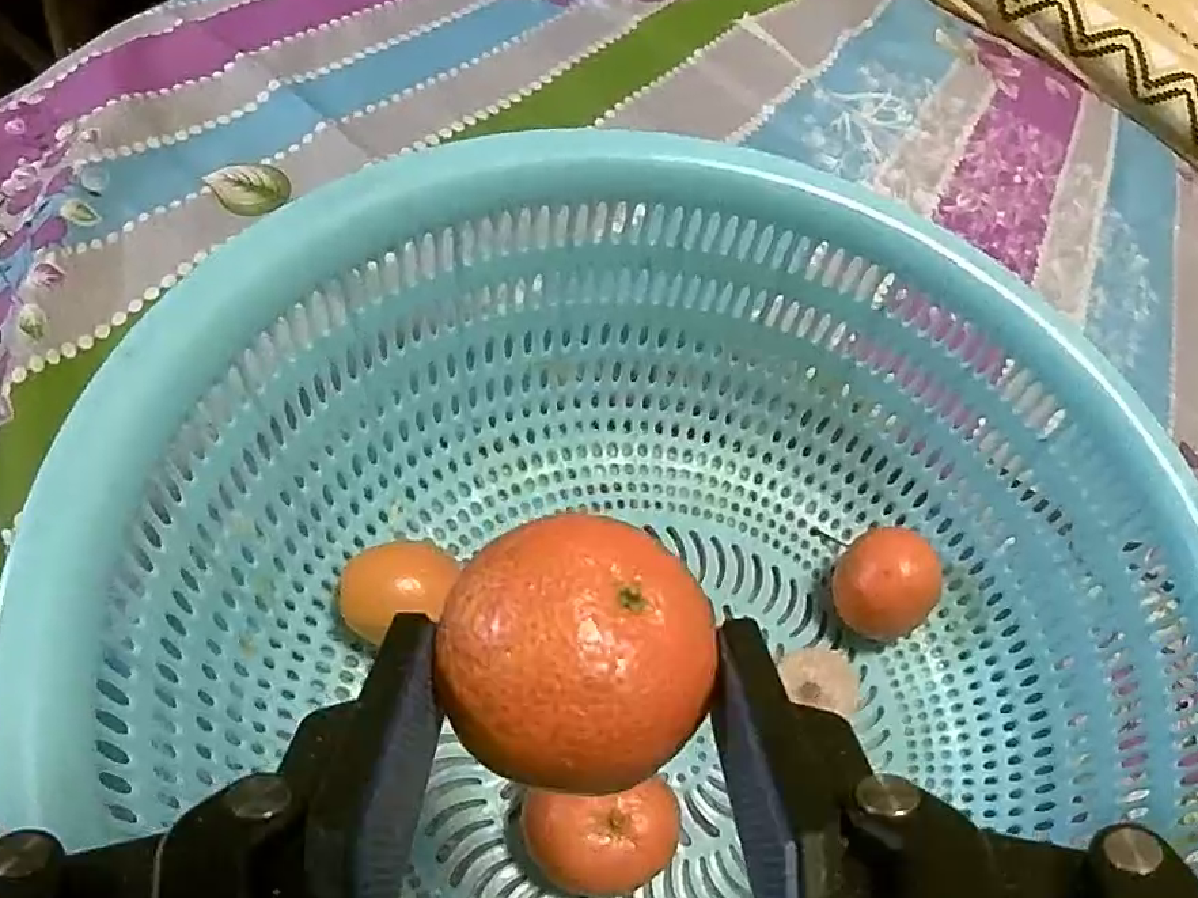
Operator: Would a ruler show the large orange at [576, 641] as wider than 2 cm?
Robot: Yes.
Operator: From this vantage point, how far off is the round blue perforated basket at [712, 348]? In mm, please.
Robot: 308 mm.
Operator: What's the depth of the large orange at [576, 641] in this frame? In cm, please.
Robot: 10.1 cm.
